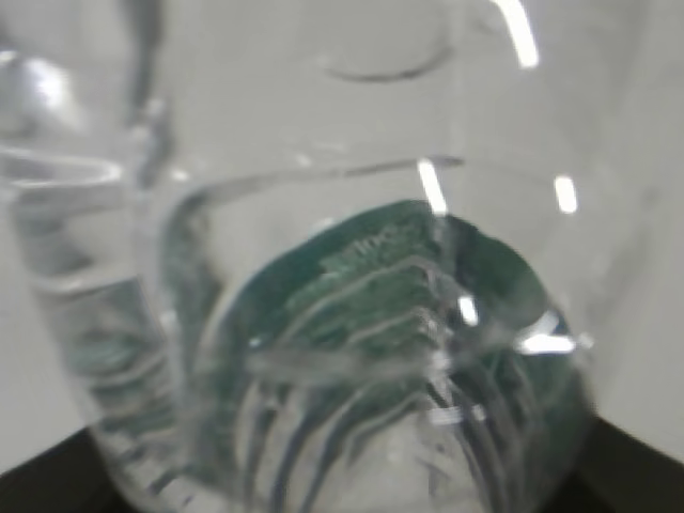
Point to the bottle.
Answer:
(353,320)

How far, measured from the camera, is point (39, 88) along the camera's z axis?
0.289 m

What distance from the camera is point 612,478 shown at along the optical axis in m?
0.063

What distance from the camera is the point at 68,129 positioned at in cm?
29.2

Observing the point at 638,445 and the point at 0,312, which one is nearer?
the point at 638,445

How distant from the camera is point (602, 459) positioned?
0.224 feet

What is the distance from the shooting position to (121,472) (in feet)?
0.222

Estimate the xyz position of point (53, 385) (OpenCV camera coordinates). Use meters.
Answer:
(-0.175, 0.089, 0.319)

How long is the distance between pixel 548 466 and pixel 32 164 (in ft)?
0.987

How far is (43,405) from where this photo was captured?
12.38 inches

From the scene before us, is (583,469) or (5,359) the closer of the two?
(583,469)

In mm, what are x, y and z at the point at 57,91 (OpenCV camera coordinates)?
(-158, -81, 292)

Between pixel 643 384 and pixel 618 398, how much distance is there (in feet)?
0.056

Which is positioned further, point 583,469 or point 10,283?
point 10,283

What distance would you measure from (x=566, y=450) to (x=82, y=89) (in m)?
0.306

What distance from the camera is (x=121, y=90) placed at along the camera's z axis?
30.0 centimetres

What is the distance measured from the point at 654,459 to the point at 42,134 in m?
0.313

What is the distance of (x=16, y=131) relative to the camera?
0.285 m
